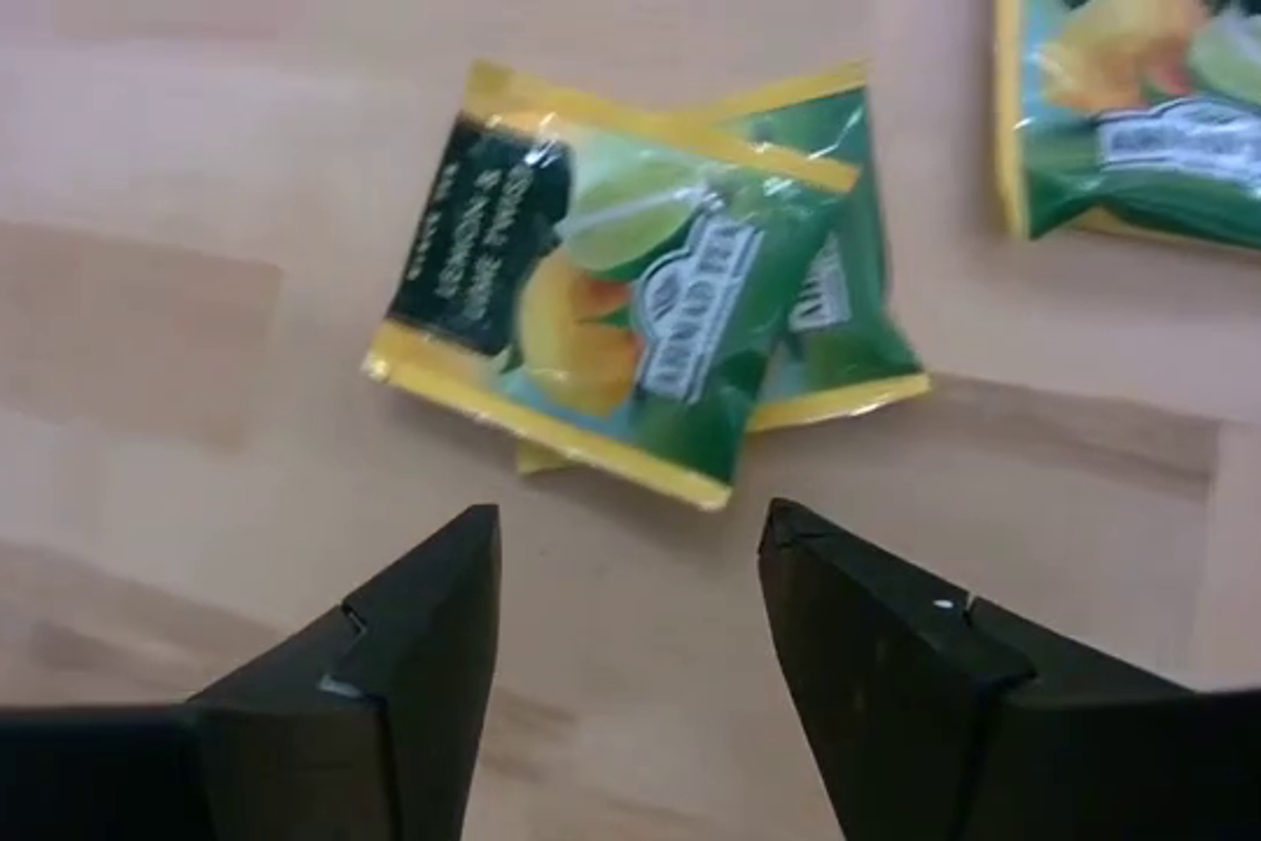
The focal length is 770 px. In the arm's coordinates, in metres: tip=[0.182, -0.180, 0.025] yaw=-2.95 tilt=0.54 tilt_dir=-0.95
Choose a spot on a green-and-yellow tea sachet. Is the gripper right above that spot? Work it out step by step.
Green-and-yellow tea sachet: at (619, 232)
Going straight down, the gripper lands at: (676, 541)
Gap right in the picture ~ -0.008 m
Gap up in the picture ~ 0.057 m
Picture right, in the arm's axes = (cos(yaw), sin(yaw)) = (cos(-2.95), sin(-2.95)) = (-0.982, -0.190)
Picture up, in the arm's axes = (-sin(yaw), cos(yaw)) = (0.190, -0.982)
Move = gap right * picture right + gap up * picture up = -0.008 * (-0.982, -0.190) + 0.057 * (0.190, -0.982) = (0.019, -0.054) m
Goal = tip + move = (0.182, -0.180) + (0.019, -0.054) = (0.201, -0.234) m
Length of the move = sqrt(0.019**2 + (-0.054)**2) = 0.057 m
Lined up (within 0.02 m)? 0.057 >= 0.02, so no
